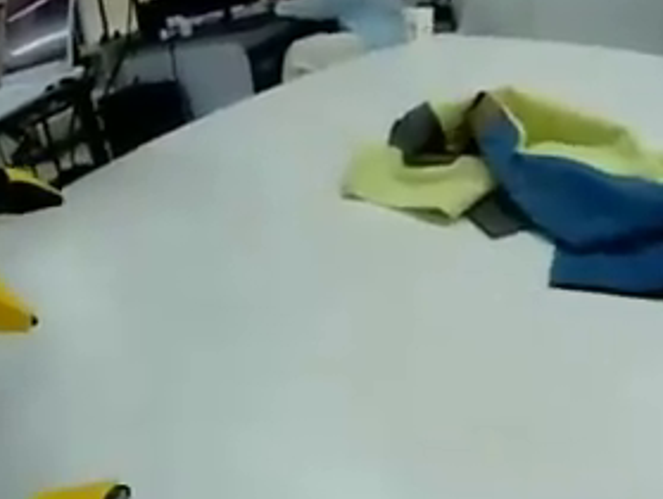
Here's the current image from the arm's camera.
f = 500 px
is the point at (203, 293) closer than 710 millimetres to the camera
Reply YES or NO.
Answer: YES.
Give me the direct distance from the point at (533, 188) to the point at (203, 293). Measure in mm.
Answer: 240 millimetres.
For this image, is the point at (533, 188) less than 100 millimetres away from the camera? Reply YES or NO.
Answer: NO.
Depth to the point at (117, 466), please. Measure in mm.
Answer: 213 millimetres.
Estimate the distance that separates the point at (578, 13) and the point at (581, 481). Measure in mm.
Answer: 2713 millimetres.
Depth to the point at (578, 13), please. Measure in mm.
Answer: 2207 millimetres.
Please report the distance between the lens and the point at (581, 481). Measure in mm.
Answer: 167 millimetres.
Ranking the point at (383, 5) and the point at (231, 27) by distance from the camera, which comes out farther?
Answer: The point at (231, 27).
